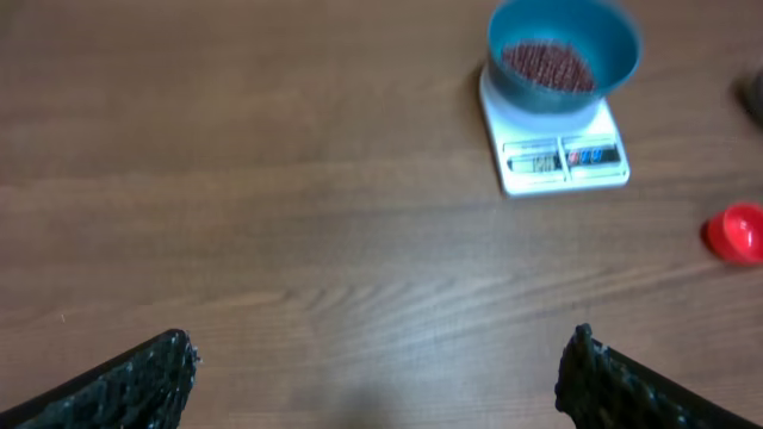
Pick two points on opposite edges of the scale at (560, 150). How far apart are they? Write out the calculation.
Actual span: about 15.7 cm
Edge pixels: (489, 132), (612, 121)
Span in pixels = sqrt((612 - 489)^2 + (132 - 121)^2) = 123 px
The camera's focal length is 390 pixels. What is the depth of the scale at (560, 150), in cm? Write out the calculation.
Distance = focal length * actual span / span in pixels = 390 * 15.7 / 123 = 49.8 cm
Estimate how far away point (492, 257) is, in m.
0.436
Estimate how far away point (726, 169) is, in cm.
47.7
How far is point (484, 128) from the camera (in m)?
0.508
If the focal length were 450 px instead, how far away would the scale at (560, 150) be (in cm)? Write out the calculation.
Distance = focal length * actual span / span in pixels = 450 * 15.7 / 123 = 57.4 cm
